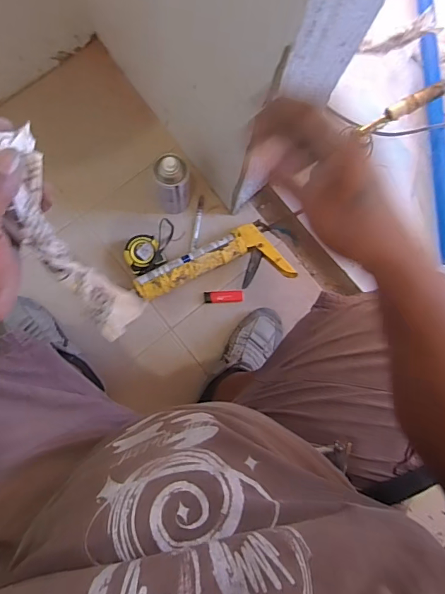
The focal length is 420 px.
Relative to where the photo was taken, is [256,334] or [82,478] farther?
[256,334]

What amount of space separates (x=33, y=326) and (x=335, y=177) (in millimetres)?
668

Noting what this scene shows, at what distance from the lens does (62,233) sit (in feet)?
2.792

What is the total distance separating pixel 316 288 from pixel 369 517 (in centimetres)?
60.2

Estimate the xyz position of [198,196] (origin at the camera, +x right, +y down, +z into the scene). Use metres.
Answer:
(-0.051, -0.209, 0.874)

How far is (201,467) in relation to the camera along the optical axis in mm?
325

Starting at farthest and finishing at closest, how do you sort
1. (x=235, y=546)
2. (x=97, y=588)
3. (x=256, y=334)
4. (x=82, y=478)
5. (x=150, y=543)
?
(x=256, y=334) > (x=82, y=478) > (x=150, y=543) > (x=235, y=546) > (x=97, y=588)

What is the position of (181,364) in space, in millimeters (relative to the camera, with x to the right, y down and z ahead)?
(-83, 135, 836)

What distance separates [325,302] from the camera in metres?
0.572

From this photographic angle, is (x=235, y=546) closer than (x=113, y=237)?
Yes

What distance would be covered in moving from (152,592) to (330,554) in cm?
10.6

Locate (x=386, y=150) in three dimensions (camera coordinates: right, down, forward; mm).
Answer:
(336, -301, 859)

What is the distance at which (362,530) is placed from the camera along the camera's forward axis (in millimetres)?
267

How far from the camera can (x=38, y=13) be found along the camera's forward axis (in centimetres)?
75.0

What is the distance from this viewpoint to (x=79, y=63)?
34.89 inches

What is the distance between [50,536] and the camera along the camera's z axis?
30.6 cm

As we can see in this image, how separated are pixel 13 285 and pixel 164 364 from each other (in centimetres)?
55.2

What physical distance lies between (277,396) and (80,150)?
0.662 m

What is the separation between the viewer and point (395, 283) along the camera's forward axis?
301 mm

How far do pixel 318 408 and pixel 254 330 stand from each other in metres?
0.343

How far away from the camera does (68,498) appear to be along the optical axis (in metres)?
0.334

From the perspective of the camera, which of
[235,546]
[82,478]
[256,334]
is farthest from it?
[256,334]

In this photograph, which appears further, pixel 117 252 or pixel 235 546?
pixel 117 252
